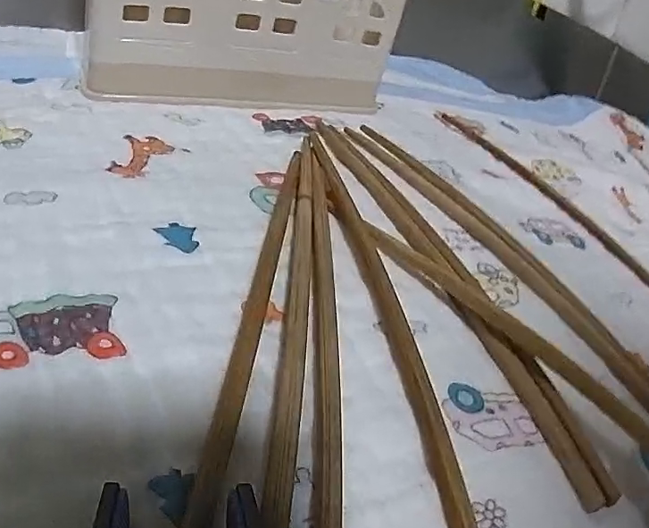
Which is the far one, the point at 309,183 or the point at 588,523?
Options: the point at 588,523 | the point at 309,183
=> the point at 309,183
I want the one farther from the camera, the point at 586,262 or the point at 630,461.
Options: the point at 586,262 | the point at 630,461
=> the point at 586,262
Checking: how far is the point at 162,227 from my camera right now?
Options: 8 inches | 2 inches | 4 inches | 1 inch
=> 8 inches
Estimate the camera's range to the point at 628,402.
Options: 8 inches | 5 inches | 15 inches
=> 8 inches
distance camera the point at 427,336
Options: 8 inches | 2 inches | 4 inches | 16 inches
=> 8 inches
